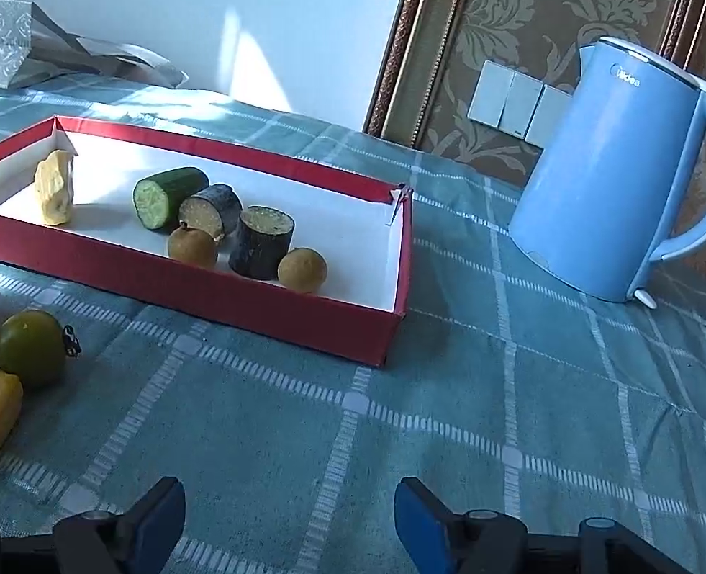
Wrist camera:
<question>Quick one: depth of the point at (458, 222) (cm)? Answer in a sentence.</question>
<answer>The z-distance from the camera to the point at (458, 222) is 50.8 cm.</answer>
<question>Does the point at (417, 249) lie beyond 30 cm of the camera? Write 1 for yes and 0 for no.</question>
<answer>1</answer>
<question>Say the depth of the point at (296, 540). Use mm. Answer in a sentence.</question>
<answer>The camera sees the point at (296, 540) at a depth of 190 mm.</answer>
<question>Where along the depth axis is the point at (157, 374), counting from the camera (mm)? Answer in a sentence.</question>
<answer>The estimated depth of the point at (157, 374) from the camera is 241 mm.</answer>
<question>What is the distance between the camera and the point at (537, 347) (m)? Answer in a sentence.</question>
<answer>The point at (537, 347) sits 0.362 m from the camera.</answer>
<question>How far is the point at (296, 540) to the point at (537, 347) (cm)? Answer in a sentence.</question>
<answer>The straight-line distance between the point at (296, 540) and the point at (537, 347) is 23.6 cm.</answer>
